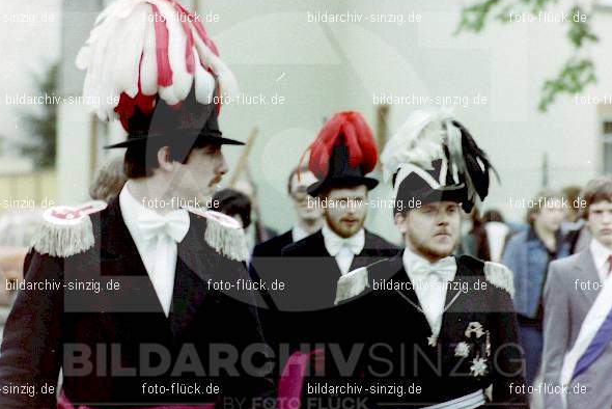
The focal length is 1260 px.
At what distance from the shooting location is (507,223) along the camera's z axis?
406 inches

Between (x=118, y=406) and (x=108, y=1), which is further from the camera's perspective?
(x=108, y=1)

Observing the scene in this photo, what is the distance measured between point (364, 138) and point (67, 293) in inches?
118

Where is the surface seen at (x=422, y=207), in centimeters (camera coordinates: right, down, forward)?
(42, 1, 457)

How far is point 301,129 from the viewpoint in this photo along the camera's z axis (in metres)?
11.6

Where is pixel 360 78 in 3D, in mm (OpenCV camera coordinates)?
(549, -1271, 12773)

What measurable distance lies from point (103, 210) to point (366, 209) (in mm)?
2754

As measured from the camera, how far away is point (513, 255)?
354 inches

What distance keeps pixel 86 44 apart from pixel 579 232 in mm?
5140

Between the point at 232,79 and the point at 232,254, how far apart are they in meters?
0.52

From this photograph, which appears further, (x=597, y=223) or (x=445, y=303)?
(x=597, y=223)

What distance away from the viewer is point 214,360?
3520 mm

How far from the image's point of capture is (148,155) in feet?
11.7

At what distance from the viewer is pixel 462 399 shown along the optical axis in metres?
4.39

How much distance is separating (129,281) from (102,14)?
2.79 ft

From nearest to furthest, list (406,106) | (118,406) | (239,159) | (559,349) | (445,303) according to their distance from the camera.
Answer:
(118,406)
(445,303)
(559,349)
(239,159)
(406,106)

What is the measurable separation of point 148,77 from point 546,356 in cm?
330

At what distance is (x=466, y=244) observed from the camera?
29.7 ft

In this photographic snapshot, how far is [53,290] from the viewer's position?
342cm

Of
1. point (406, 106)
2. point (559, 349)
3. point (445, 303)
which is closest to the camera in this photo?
point (445, 303)

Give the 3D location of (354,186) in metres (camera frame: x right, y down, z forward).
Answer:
(0.23, -0.09, 6.07)

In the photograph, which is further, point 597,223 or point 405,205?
point 597,223

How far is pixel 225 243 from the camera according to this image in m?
3.68
